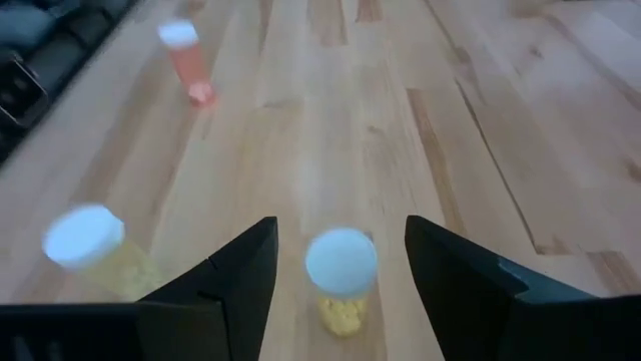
foreground pick, the surface at column 162, row 110 vs the yellow bottle at column 342, row 276: the yellow bottle at column 342, row 276
the surface at column 162, row 110–the yellow bottle at column 342, row 276 distance: 24.3 centimeters
further back: the surface at column 621, row 189 or the surface at column 477, row 278: the surface at column 621, row 189
the surface at column 400, row 234 or the surface at column 150, row 38 farther away: the surface at column 150, row 38
camera range to the surface at column 547, row 136: 23.0 centimeters
true distance the surface at column 301, row 212 to the surface at column 477, row 278: 14.2 centimeters
the surface at column 400, row 234 to the surface at column 621, row 189 straight line: 14.1 centimeters
